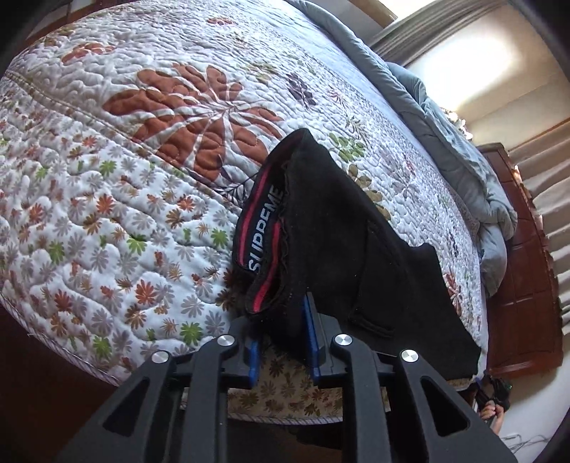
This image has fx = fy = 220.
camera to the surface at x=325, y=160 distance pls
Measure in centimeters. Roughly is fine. 18 centimeters.
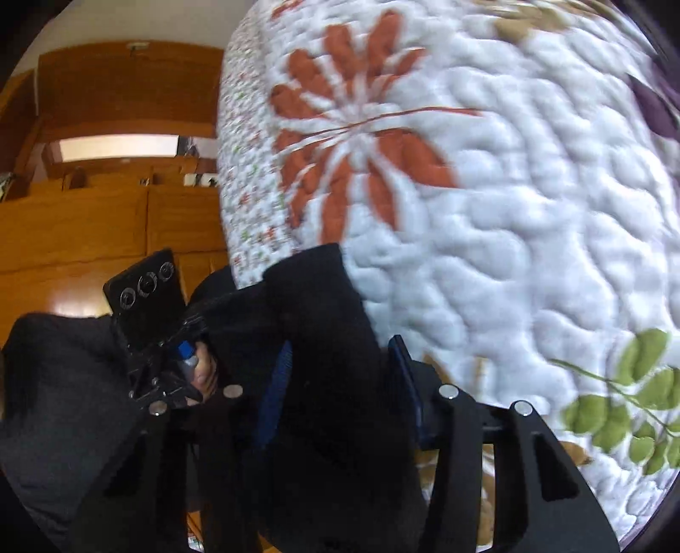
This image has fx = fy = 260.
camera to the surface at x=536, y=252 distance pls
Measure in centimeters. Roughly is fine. 8 centimeters.
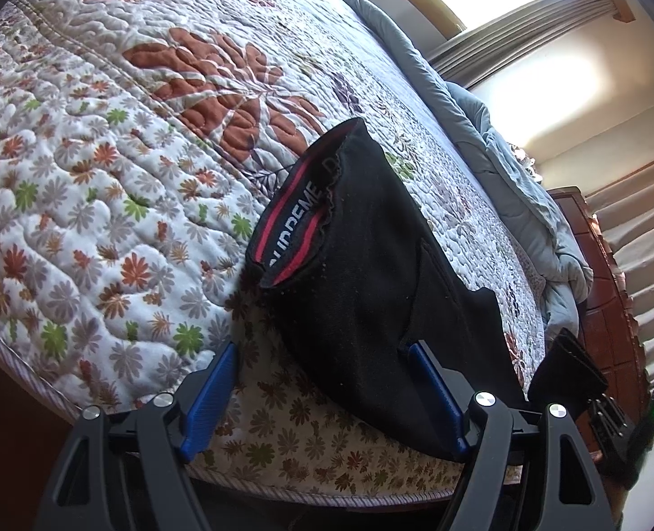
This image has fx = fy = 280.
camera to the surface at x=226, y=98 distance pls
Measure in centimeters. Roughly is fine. 18 centimeters.
